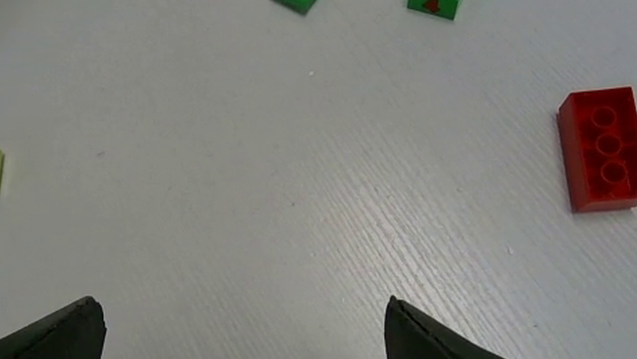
Question: Which edge of the image, right or left, is the gripper closer to than the red lego @ [597, 121] is?
Answer: left

Question: Seen from the wrist camera, if the red lego @ [597, 121] were carried over to a box held by the gripper, which way would the red lego @ [597, 121] move, right or left?
Answer: left

